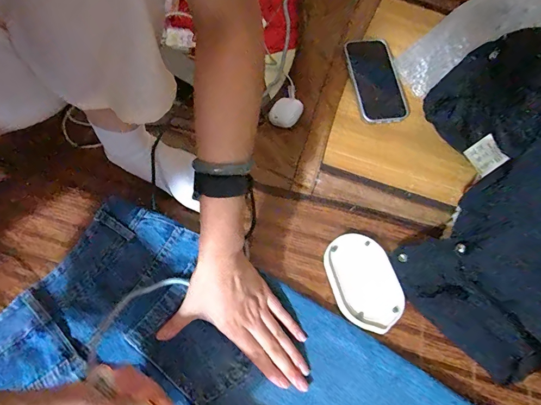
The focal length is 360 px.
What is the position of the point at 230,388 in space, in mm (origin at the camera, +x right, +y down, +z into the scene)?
(-47, 214, 405)

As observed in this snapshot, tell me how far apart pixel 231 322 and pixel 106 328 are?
15.5 cm

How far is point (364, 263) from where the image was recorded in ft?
1.655

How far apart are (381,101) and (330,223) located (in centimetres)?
21.7

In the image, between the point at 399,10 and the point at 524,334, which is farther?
the point at 399,10

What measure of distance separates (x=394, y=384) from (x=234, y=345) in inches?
7.44

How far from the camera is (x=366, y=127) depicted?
1.880ft

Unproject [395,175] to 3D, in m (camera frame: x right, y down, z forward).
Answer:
(0.180, -0.040, 0.549)

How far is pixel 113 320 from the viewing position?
419 mm

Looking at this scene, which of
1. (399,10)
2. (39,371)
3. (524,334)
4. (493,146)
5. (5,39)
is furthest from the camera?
(399,10)

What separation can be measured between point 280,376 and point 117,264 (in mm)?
247

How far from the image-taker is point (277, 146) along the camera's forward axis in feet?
1.885

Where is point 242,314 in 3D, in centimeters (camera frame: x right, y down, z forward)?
(-3.4, 13.1, 41.3)

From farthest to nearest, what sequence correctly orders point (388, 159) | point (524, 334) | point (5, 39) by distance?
point (388, 159) > point (524, 334) > point (5, 39)

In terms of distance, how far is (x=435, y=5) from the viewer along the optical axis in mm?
616

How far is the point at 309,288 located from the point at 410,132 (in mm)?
288

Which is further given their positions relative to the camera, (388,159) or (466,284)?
(388,159)

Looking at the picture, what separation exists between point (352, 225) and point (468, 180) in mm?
173

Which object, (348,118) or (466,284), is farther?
(348,118)

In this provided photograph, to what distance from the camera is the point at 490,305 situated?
1.423ft

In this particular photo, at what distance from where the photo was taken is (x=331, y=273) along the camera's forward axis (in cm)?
49.3

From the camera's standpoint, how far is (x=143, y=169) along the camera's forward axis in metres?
0.492

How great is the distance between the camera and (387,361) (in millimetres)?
439
